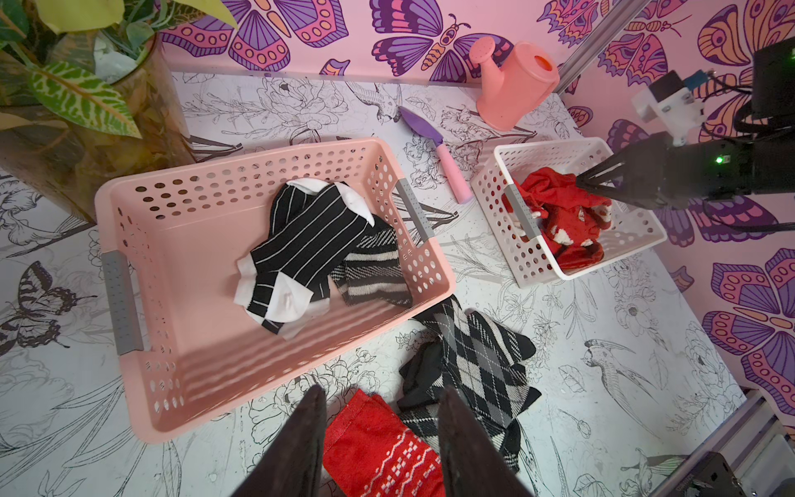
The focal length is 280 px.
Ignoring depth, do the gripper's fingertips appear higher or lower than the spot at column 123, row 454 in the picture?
The gripper's fingertips are higher in the picture.

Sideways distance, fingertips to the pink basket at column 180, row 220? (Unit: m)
From here, 0.230 metres to the left.

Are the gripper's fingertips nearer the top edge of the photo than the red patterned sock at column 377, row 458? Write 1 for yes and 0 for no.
1.

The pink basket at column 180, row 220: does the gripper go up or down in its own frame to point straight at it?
In gripper coordinates, the vertical direction toward the pink basket at column 180, row 220 is down.

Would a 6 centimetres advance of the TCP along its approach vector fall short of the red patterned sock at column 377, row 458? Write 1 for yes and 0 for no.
1

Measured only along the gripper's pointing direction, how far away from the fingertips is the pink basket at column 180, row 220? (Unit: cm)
About 23.1 centimetres along the axis.

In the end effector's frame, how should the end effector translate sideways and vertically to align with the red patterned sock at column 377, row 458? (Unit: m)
It's 0.007 metres to the left and 0.210 metres down.

